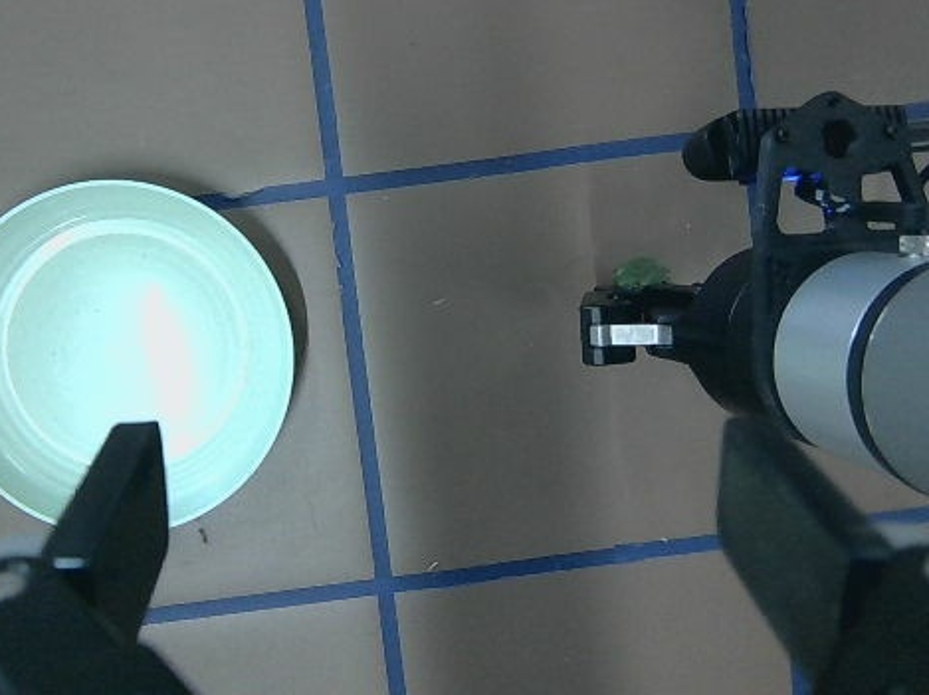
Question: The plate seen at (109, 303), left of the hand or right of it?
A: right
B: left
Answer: B: left

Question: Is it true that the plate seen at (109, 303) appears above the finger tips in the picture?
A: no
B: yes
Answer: B: yes

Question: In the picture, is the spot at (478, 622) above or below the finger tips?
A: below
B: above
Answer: A: below

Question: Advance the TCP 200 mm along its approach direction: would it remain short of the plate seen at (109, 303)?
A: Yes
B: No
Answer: A: Yes

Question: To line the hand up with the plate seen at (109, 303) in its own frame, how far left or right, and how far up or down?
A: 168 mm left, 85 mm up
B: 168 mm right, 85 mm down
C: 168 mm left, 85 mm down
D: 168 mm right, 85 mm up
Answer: C: 168 mm left, 85 mm down

